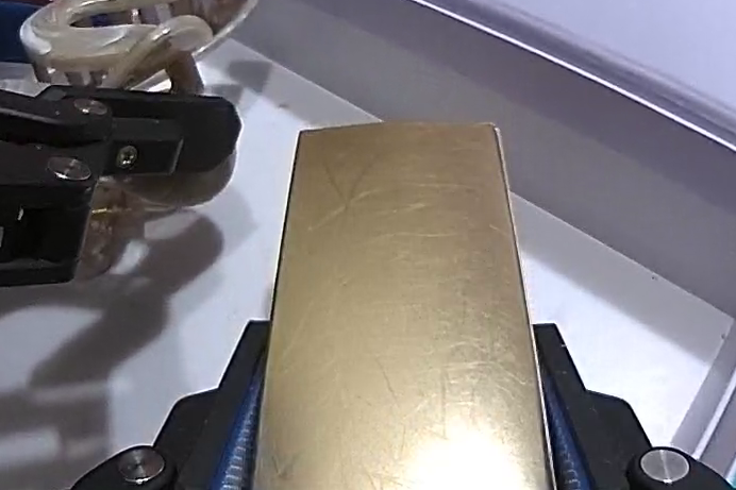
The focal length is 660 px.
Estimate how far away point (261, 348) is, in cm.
10.5
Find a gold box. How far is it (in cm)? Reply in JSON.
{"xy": [402, 473], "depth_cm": 8.5}
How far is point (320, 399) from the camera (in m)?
0.095
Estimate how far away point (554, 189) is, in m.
0.178
